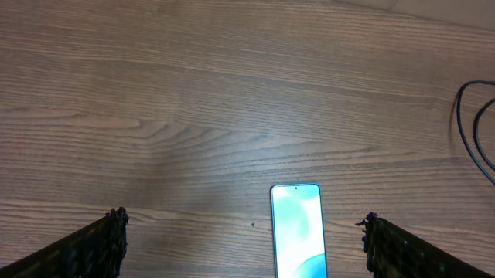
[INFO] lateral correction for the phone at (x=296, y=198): right
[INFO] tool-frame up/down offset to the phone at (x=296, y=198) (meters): 0.168 down
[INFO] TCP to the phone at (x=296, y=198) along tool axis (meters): 0.223
